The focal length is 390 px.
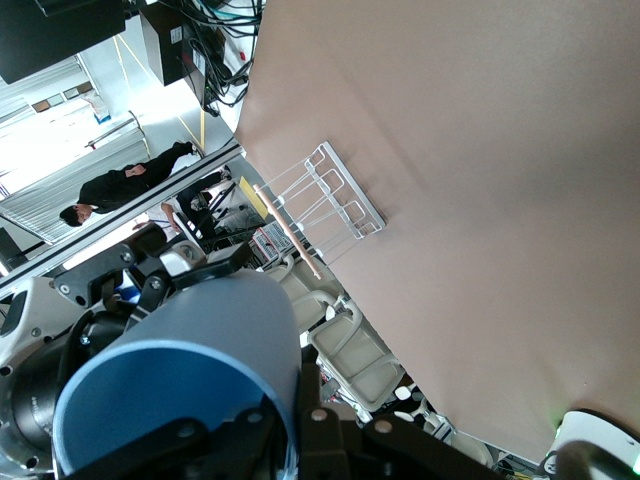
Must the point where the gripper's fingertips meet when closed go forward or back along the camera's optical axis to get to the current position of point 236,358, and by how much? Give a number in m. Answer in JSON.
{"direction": "back", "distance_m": 0.046}

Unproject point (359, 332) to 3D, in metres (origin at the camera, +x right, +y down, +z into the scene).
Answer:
(0.171, 0.420, 1.787)

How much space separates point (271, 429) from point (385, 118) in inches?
23.97

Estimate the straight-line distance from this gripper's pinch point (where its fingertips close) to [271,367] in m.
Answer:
0.041

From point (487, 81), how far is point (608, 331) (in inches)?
15.08

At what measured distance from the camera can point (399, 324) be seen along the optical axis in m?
1.063

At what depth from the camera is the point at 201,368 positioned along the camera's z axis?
0.196 metres

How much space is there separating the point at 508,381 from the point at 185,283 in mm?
808

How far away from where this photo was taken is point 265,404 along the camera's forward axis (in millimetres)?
126

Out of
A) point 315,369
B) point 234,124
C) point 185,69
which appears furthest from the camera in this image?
point 234,124

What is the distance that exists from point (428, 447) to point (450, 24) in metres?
0.501

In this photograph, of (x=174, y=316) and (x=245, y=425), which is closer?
(x=245, y=425)

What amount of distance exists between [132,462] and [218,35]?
0.994m

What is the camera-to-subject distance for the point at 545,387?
717mm

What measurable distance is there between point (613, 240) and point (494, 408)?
1.998 feet

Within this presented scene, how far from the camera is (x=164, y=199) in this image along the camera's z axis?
1153 millimetres

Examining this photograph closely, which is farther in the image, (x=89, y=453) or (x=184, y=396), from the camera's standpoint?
(x=184, y=396)

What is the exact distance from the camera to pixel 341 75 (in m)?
0.674

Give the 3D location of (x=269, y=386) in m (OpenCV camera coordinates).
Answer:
(-0.016, 0.045, 0.119)

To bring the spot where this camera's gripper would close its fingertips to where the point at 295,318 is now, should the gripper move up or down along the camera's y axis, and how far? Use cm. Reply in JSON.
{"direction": "up", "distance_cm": 2.3}

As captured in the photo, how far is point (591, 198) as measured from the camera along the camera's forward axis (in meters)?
0.449

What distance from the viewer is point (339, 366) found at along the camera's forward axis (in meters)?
1.733

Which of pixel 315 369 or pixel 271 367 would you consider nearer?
pixel 271 367

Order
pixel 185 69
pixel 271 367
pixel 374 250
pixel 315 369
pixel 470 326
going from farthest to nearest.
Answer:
pixel 185 69 → pixel 374 250 → pixel 470 326 → pixel 315 369 → pixel 271 367

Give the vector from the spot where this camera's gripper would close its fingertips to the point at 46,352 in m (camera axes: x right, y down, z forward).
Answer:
(-0.158, 0.008, 0.070)

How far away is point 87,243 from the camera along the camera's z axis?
3.504 ft

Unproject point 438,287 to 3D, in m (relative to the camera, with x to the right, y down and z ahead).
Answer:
(0.243, 0.096, 0.811)
